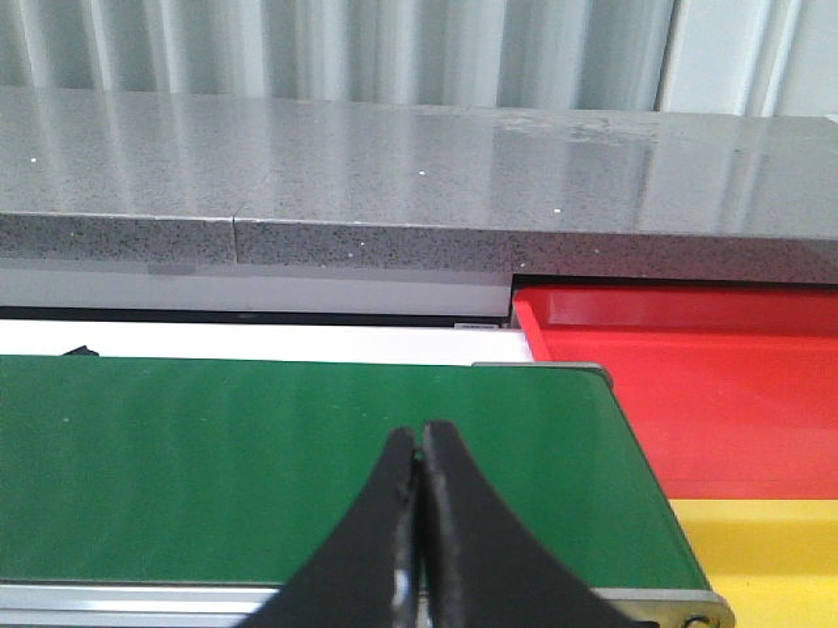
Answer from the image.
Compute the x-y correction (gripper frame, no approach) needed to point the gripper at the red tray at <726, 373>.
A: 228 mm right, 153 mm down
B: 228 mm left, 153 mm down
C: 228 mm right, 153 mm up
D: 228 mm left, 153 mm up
A
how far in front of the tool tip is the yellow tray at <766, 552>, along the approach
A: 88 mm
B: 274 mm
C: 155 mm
C
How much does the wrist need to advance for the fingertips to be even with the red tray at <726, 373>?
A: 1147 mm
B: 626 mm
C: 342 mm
C
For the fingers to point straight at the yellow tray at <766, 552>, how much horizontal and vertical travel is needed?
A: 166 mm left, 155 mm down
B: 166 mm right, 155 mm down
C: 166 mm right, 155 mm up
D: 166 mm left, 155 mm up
B
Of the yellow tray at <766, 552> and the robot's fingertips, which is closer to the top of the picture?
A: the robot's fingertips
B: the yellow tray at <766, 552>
A
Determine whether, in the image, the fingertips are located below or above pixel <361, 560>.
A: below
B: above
B
